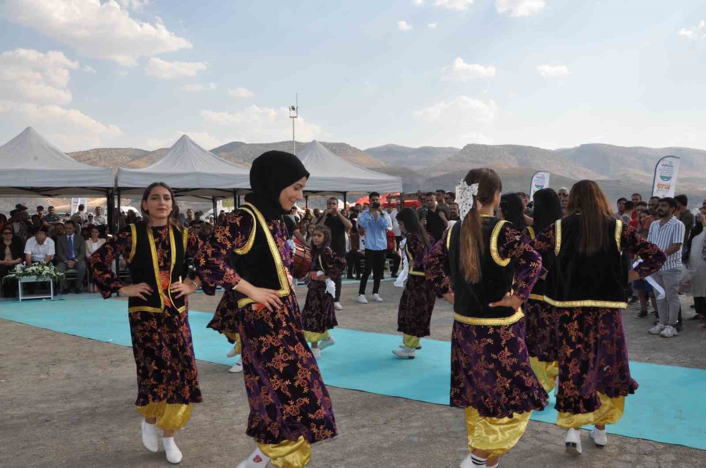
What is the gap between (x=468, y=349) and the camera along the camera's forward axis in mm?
3219

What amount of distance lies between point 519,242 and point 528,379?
0.75m

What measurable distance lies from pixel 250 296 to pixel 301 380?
1.55 ft

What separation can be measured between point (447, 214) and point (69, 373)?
7731 mm

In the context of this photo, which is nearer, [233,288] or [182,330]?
[233,288]

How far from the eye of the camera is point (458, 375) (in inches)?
134

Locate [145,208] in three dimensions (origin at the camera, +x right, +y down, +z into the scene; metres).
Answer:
(-1.40, -0.17, 3.84)

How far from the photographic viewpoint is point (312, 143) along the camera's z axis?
16125 mm

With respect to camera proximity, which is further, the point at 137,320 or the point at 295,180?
the point at 137,320

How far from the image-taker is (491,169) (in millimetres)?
3188

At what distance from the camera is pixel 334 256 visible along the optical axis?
6.32 meters

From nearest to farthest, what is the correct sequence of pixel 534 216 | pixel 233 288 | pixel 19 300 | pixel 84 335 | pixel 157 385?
1. pixel 233 288
2. pixel 157 385
3. pixel 534 216
4. pixel 84 335
5. pixel 19 300

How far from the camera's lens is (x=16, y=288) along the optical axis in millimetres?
11719

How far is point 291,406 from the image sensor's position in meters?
2.68

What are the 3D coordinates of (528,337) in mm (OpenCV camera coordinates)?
(1477, 871, 4801)

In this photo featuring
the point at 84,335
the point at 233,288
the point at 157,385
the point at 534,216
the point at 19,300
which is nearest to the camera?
the point at 233,288

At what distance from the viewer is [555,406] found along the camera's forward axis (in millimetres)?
3756

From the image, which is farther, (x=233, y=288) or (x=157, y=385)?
(x=157, y=385)

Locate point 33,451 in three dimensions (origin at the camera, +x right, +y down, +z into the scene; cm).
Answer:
(-216, 147, 385)

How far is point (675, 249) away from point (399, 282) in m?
3.73

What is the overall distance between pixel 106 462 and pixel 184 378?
73 cm

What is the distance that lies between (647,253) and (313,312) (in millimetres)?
3571

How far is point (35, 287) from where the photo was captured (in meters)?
12.0
